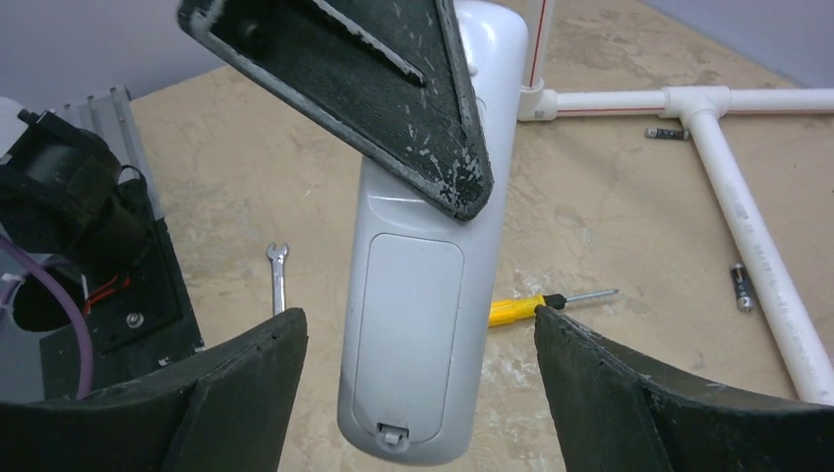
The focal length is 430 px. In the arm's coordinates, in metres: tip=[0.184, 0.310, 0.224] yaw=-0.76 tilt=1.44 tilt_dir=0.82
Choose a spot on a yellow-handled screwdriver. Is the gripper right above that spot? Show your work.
Yellow-handled screwdriver: at (507, 310)
Going straight down, the gripper lands at: (419, 317)
Offset right in the picture ≈ 0.057 m
Offset up in the picture ≈ 0.094 m
Picture right, in the arm's axes = (cos(yaw), sin(yaw)) = (cos(-0.76), sin(-0.76)) = (0.725, -0.689)
Picture up, in the arm's axes = (-sin(yaw), cos(yaw)) = (0.689, 0.725)
Move = offset right · picture right + offset up · picture up = 0.057 · (0.725, -0.689) + 0.094 · (0.689, 0.725) = (0.106, 0.029) m
New position = tip + move = (0.184, 0.310) + (0.106, 0.029) = (0.290, 0.339) m
Length of the move = √(0.106² + 0.029²) = 0.110 m
Lined up (within 0.02 m)? 0.110 ≥ 0.02, so no
